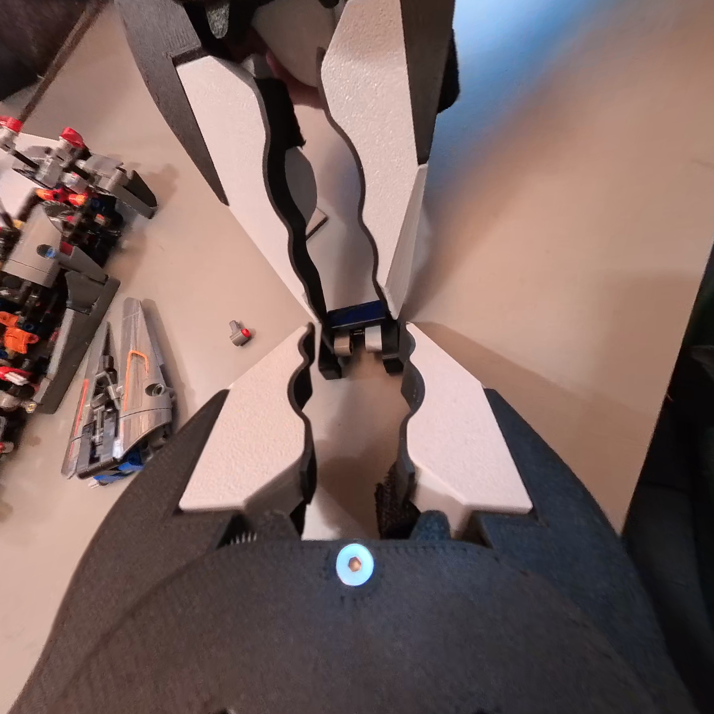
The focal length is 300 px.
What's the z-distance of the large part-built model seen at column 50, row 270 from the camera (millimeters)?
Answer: 182 millimeters from the camera.
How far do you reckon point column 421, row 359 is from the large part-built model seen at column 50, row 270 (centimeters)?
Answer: That's roughly 22.9 centimeters.
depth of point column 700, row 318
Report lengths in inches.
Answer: 4.9 inches from the camera.
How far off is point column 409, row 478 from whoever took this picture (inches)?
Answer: Depth: 2.8 inches.
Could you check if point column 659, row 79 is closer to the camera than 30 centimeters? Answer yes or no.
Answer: yes
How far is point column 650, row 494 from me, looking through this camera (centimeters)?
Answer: Roughly 13.5 centimeters.
